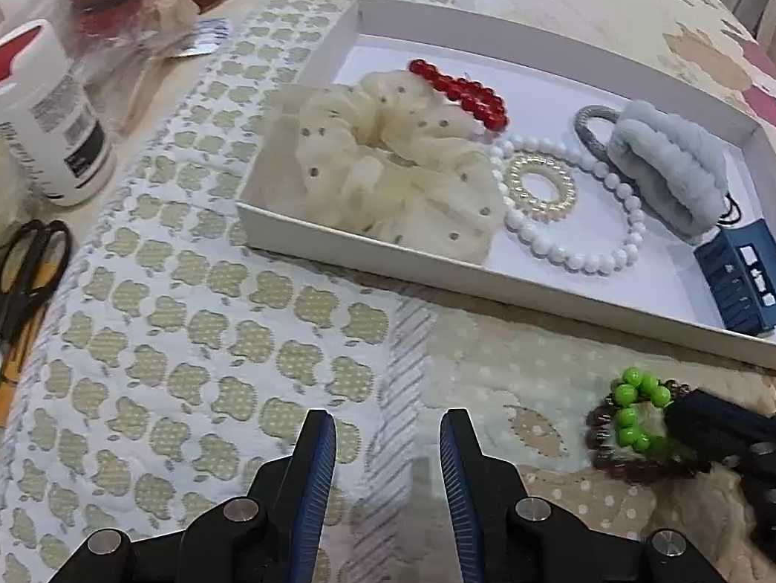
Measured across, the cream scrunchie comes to 94 mm.
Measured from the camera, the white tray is 290 mm away.
